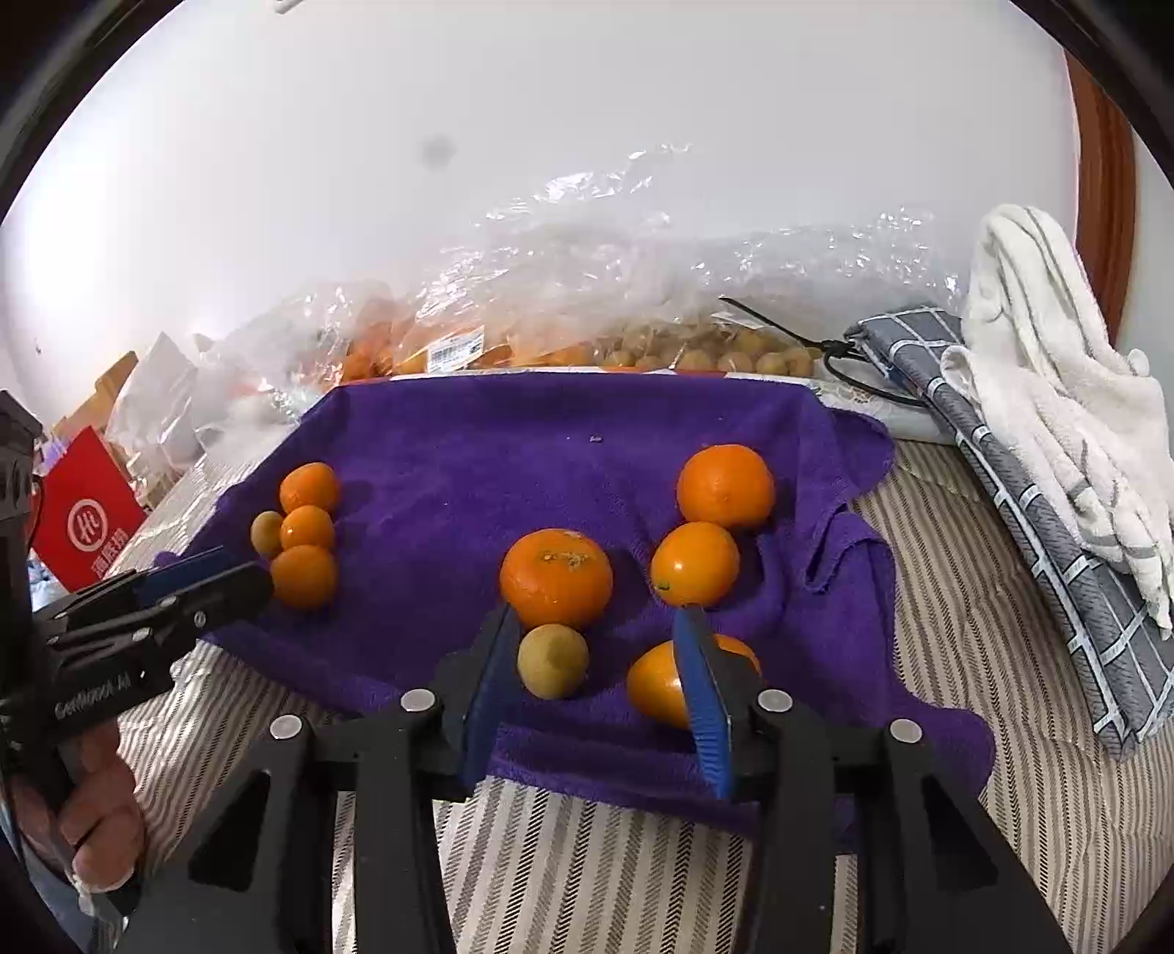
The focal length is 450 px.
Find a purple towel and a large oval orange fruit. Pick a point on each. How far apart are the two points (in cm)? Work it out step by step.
Purple towel: pixel (450, 468), depth ≈ 25.6 cm
Large oval orange fruit: pixel (556, 574), depth ≈ 15.4 cm
Offset across the image ≈ 8.4 cm
Depth offset = 25.6 - 15.4 = 10.2 cm
Total distance = sqrt(offset across the image^2 + depth offset^2) = sqrt(8.4^2 + 10.2^2) = 13.2 cm
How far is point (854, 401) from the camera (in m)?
0.23
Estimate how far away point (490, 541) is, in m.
0.21
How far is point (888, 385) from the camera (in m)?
0.25
